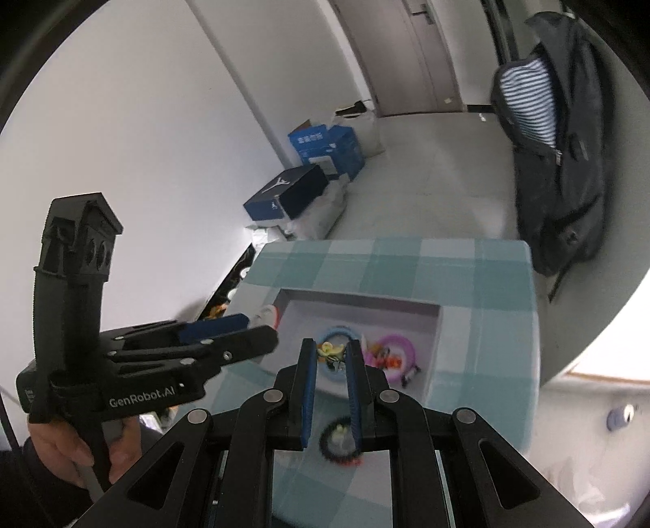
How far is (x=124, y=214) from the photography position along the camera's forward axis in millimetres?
678

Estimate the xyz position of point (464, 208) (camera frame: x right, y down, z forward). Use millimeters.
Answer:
(564, -311, 932)

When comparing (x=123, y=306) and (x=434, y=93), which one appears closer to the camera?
(x=123, y=306)

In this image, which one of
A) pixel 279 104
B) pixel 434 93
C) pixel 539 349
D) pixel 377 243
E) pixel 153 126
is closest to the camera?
pixel 539 349

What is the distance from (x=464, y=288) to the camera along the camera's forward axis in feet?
0.863

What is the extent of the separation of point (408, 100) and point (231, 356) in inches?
99.59

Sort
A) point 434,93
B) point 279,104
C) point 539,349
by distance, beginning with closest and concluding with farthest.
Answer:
point 539,349
point 279,104
point 434,93

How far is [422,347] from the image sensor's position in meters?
0.243

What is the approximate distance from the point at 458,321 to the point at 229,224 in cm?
109.4

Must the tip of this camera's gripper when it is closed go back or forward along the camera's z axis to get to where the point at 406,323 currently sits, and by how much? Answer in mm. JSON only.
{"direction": "forward", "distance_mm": 121}

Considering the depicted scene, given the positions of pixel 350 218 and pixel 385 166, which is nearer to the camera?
pixel 350 218

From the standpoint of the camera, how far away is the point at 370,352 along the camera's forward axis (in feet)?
0.796

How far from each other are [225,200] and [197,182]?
0.168 meters

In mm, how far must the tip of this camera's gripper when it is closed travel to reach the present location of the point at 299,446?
68

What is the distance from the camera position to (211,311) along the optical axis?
1.005m

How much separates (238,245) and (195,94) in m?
0.781

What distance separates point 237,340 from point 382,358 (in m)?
0.160

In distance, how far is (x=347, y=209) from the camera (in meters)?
1.204

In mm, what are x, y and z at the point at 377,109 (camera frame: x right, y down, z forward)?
(443, -1687, 2009)

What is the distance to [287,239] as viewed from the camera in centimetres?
115.5

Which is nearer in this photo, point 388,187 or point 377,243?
point 377,243

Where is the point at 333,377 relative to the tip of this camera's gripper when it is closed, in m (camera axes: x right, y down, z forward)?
(0.001, 0.066, 0.124)

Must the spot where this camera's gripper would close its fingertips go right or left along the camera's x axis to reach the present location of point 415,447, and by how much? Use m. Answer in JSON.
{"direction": "right", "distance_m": 0.021}

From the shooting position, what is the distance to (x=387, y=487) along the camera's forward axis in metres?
0.168

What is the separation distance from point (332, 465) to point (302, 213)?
101.6 centimetres

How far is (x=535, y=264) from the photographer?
14.41 inches

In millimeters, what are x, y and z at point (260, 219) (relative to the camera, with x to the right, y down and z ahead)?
(-337, -292, 1126)
